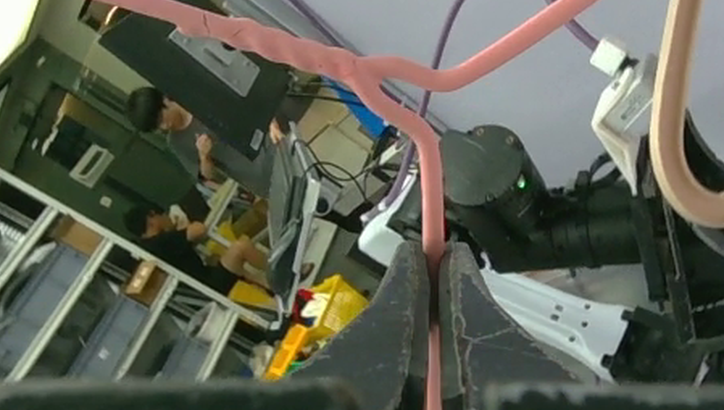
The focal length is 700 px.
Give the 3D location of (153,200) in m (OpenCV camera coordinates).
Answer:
(-1.343, -0.032, 4.759)

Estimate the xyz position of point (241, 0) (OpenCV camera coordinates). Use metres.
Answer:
(-0.146, -0.251, 0.869)

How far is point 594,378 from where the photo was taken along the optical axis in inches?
24.98

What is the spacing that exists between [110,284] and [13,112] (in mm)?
1447

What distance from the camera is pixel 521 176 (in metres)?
0.402

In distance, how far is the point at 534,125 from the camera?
88.9cm

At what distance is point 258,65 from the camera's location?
976mm

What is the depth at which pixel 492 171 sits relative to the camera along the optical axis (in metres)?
0.408

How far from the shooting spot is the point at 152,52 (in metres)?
0.834

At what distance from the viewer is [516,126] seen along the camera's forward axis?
35.57 inches

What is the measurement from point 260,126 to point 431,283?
79.4cm

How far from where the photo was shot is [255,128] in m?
0.888

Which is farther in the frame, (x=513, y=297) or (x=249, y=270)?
(x=249, y=270)

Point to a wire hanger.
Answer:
[247,31]

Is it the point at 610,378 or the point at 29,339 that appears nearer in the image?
the point at 610,378

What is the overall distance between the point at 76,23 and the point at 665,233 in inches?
199.43

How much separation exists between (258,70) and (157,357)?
320.8 centimetres
